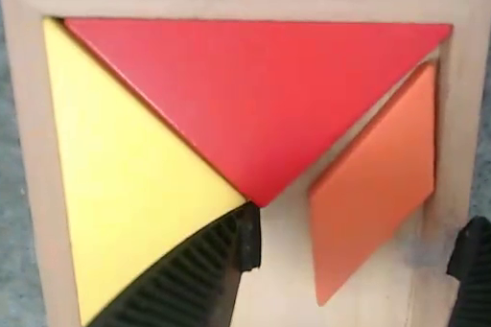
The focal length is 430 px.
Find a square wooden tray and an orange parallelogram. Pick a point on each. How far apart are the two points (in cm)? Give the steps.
Square wooden tray: pixel (462, 88), depth ≈ 12.2 cm
Orange parallelogram: pixel (376, 185), depth ≈ 12.6 cm
Offset in the image plane ≈ 3.6 cm
Depth offset = 12.6 − 12.2 = 0.4 cm
Distance = √(offset in the image plane² + depth offset²) = √(3.6² + 0.4²) = 3.6 cm
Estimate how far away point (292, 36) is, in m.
0.118
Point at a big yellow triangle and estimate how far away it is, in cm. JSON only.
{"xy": [123, 194], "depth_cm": 12.9}
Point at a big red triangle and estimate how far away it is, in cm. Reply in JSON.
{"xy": [257, 99], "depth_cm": 12.2}
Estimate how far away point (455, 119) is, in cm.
12.4
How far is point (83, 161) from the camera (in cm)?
12.5
